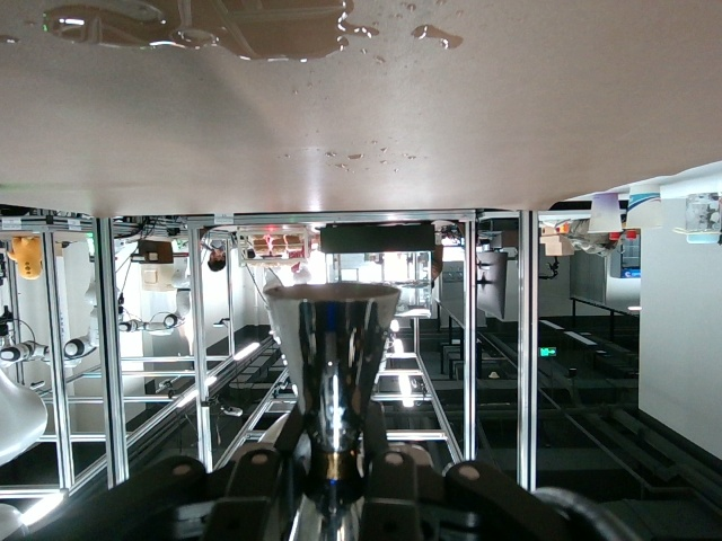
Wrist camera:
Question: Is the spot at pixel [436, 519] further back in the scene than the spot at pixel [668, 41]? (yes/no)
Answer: no

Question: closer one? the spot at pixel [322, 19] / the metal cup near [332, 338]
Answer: metal cup near [332, 338]

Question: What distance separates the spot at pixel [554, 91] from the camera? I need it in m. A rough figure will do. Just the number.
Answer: 0.29

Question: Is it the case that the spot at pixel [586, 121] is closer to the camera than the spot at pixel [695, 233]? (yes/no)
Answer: yes

